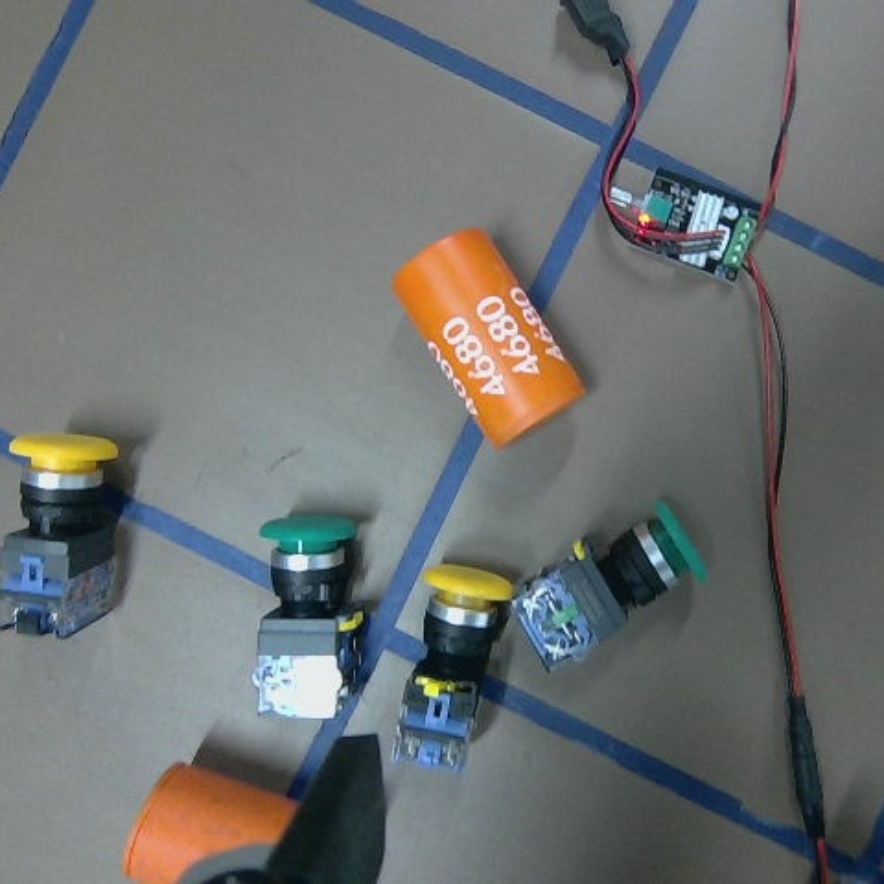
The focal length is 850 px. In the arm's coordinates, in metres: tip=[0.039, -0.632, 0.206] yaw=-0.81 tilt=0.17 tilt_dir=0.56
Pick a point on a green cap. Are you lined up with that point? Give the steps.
Green cap: at (308, 535)
Spot straight below the gripper: (588, 609)
Gap right in the picture ≈ -0.110 m
Gap up in the picture ≈ 0.032 m
Picture right, in the arm's axes = (cos(yaw), sin(yaw)) = (cos(-0.81), sin(-0.81)) = (0.689, -0.724)
Picture up, in the arm's axes = (-sin(yaw), cos(yaw)) = (0.724, 0.689)
Move = gap right * picture right + gap up * picture up = -0.110 * (0.689, -0.724) + 0.032 * (0.724, 0.689) = (-0.053, 0.102) m
Target = tip + move = (0.039, -0.632) + (-0.053, 0.102) = (-0.014, -0.530) m
Length of the move = sqrt((-0.053)^2 + 0.102^2) = 0.115 m
Lined up (within 0.02 m)? 0.115 >= 0.02, so no
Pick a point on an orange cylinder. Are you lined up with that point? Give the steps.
Orange cylinder: at (487, 336)
Spot straight below the gripper: (588, 609)
Gap right in the picture ≈ -0.038 m
Gap up in the picture ≈ 0.109 m
Picture right, in the arm's axes = (cos(yaw), sin(yaw)) = (cos(-0.81), sin(-0.81)) = (0.689, -0.724)
Picture up, in the arm's axes = (-sin(yaw), cos(yaw)) = (0.724, 0.689)
Move = gap right * picture right + gap up * picture up = -0.038 * (0.689, -0.724) + 0.109 * (0.724, 0.689) = (0.053, 0.103) m
Target = tip + move = (0.039, -0.632) + (0.053, 0.103) = (0.092, -0.529) m
Length of the move = sqrt(0.053^2 + 0.103^2) = 0.116 m
Lined up (within 0.02 m)? 0.116 >= 0.02, so no
